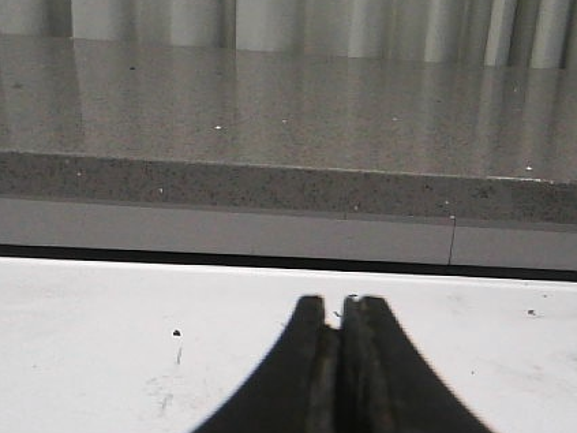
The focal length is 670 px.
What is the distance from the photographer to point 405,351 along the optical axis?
100mm

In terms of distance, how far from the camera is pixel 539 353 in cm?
48.4

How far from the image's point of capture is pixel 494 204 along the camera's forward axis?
1.856ft

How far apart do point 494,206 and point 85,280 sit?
13.80 inches

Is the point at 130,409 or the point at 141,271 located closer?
the point at 130,409

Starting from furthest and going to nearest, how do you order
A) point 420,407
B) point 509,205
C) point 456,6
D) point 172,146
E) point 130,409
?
1. point 456,6
2. point 172,146
3. point 509,205
4. point 130,409
5. point 420,407

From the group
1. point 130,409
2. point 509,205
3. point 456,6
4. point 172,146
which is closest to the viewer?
point 130,409

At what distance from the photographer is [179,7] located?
3.736ft

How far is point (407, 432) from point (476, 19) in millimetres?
1154

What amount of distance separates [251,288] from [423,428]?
0.49m

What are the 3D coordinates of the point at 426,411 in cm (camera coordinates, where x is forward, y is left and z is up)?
(8.2, -1.7, -2.4)

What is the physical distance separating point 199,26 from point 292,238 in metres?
0.68

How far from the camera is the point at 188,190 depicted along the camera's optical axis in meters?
0.58

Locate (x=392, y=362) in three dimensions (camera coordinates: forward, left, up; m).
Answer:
(0.096, -0.015, -0.021)

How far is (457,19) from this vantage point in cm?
112.0

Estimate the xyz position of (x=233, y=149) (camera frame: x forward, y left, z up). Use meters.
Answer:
(0.609, 0.049, 0.060)

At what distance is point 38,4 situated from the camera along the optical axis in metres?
1.17

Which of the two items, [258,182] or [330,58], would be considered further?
[330,58]

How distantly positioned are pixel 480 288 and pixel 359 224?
4.71 inches

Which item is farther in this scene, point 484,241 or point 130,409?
point 484,241

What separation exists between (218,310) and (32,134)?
0.812 ft

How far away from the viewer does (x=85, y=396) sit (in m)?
0.43

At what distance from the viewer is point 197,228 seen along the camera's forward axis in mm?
603
